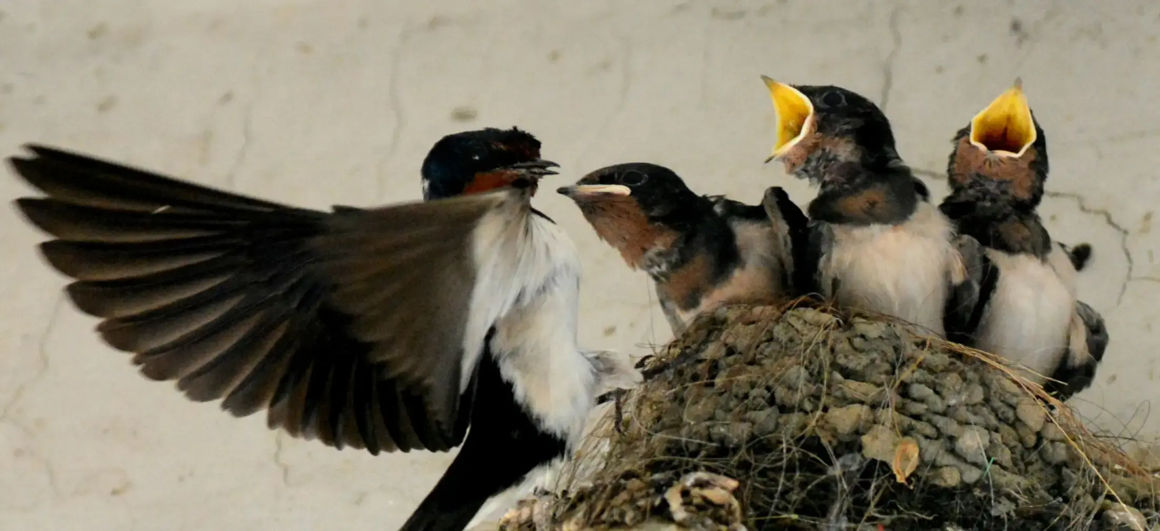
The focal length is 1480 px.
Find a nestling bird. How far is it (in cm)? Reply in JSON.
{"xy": [1018, 251], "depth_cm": 33.8}
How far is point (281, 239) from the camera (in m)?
0.288
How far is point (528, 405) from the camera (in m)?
0.326
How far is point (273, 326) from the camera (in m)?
0.300
